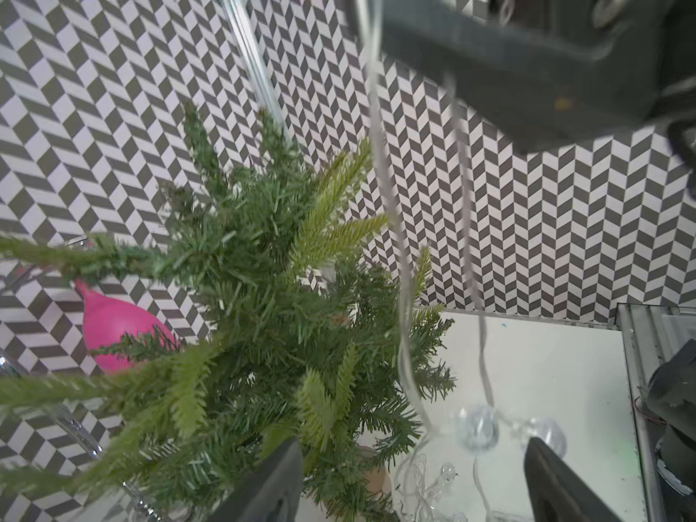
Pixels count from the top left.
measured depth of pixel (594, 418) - 32.8 centimetres
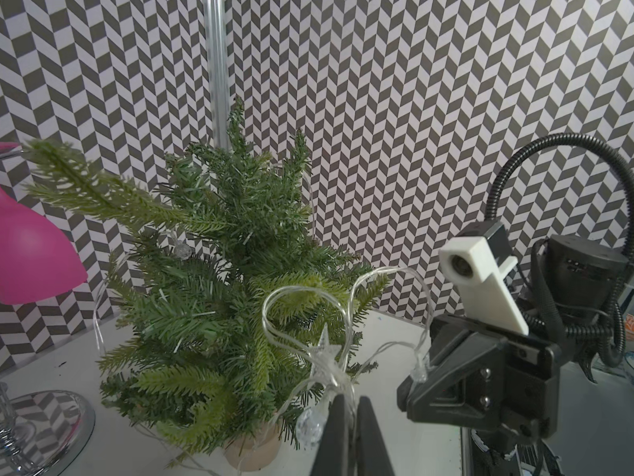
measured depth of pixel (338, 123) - 63.3 centimetres
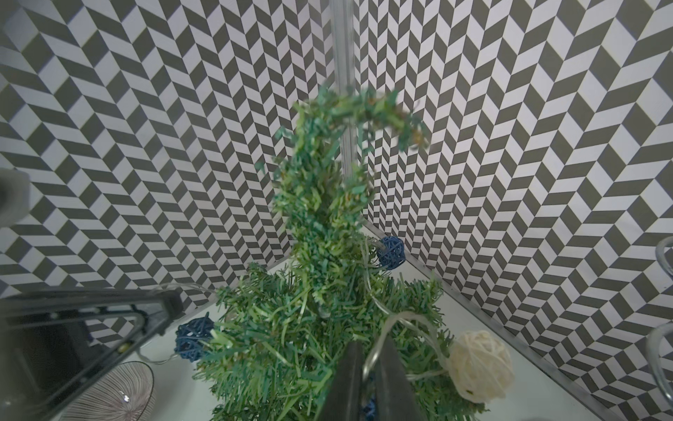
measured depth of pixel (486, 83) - 32.4 centimetres
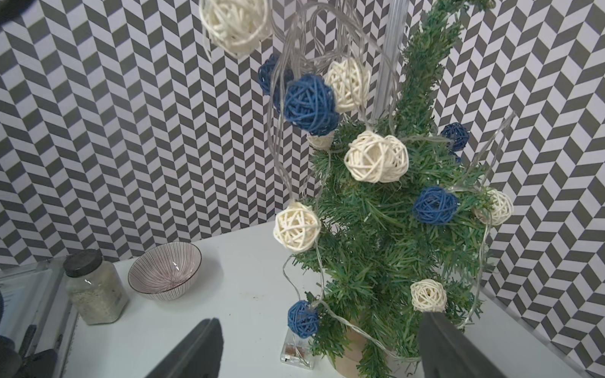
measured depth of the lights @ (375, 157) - 18.8 centimetres
